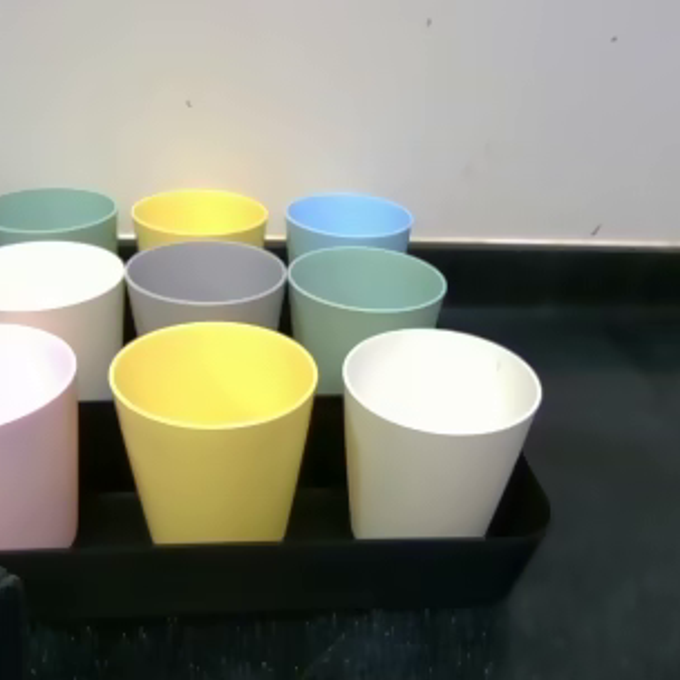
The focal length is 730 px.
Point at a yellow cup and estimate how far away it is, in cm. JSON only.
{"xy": [211, 379], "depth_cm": 30.3}
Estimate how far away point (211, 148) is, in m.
0.44
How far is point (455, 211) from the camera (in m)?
0.49
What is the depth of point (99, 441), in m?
0.32
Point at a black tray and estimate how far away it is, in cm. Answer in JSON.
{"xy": [117, 578], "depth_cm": 26.1}
